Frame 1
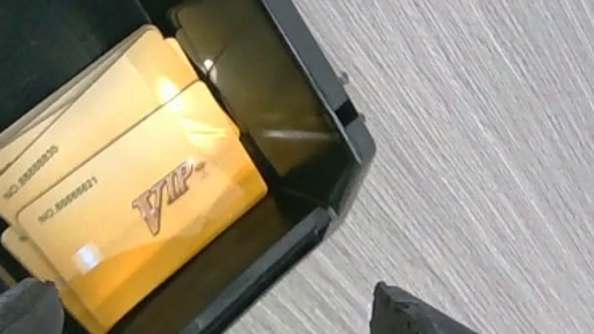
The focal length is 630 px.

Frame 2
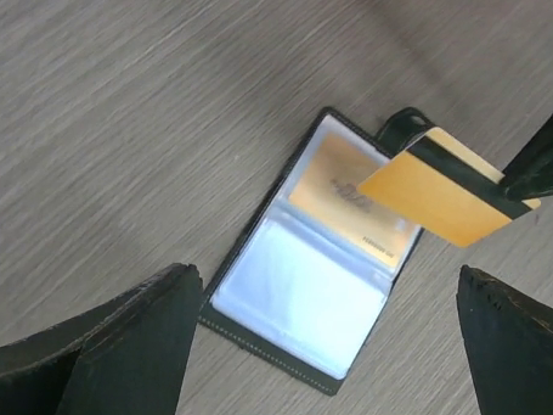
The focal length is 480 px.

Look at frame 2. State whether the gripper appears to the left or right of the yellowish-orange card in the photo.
left
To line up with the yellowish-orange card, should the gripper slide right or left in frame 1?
left
